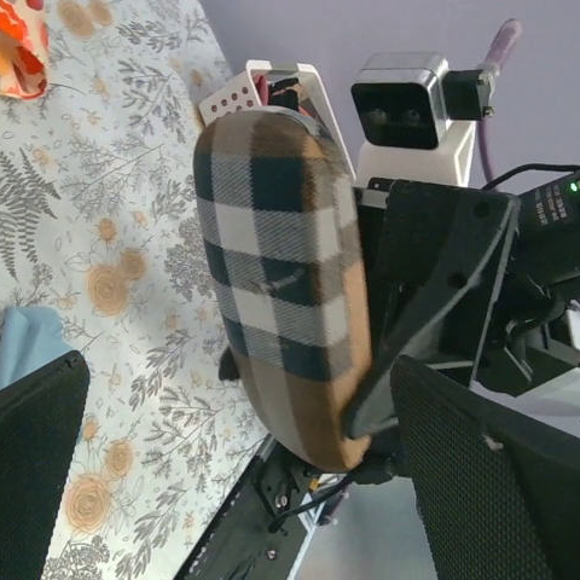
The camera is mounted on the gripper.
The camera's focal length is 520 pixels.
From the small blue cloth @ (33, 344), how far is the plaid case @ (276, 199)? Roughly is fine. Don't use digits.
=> two hundred seventy-four millimetres
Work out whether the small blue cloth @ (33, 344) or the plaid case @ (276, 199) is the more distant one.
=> the small blue cloth
